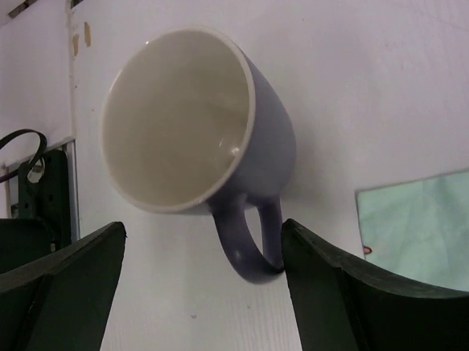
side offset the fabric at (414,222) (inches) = 4.5 right
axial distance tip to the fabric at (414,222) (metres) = 0.012
